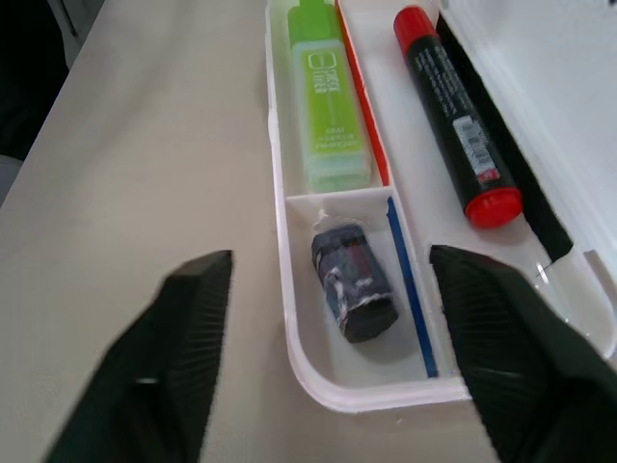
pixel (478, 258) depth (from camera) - 86 mm
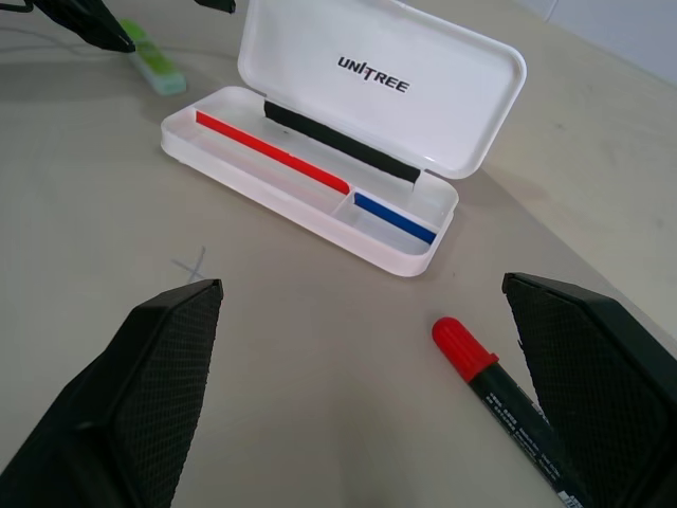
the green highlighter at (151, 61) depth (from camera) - 339 mm
